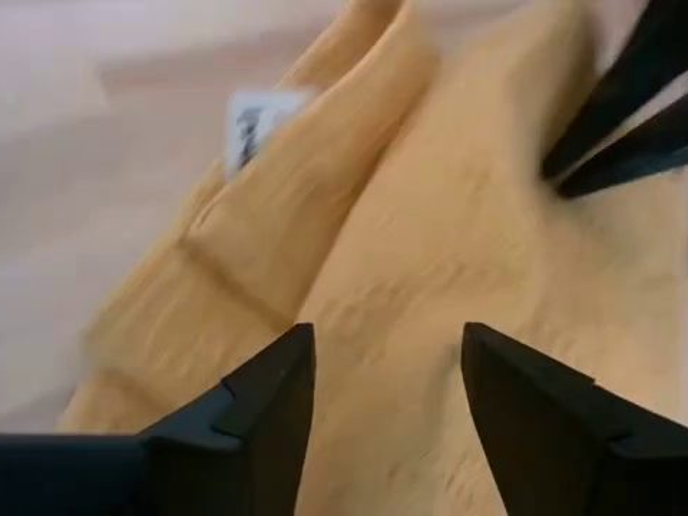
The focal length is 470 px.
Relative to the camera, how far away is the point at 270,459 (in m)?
0.07

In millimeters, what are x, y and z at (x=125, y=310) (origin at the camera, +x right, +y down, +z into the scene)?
(-63, 15, 131)

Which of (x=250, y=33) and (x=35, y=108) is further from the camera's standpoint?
(x=250, y=33)

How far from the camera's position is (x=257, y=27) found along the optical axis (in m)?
0.19

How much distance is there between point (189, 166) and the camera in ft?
0.54

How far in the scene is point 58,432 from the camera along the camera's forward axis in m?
0.12

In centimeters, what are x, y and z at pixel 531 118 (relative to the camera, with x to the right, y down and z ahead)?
(7.3, -5.4, 18.3)

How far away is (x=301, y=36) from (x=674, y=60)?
0.14 m

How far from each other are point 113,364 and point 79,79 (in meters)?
0.10

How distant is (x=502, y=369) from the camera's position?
8.0 centimetres

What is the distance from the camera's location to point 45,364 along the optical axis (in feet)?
0.43

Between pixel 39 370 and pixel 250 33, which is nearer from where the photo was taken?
pixel 39 370

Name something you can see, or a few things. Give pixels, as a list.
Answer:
- white label [252, 128]

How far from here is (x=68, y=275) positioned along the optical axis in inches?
5.52

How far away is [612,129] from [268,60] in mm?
135

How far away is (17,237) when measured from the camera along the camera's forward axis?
0.14 meters

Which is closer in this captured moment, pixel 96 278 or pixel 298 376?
pixel 298 376

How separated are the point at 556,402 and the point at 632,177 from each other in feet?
0.46
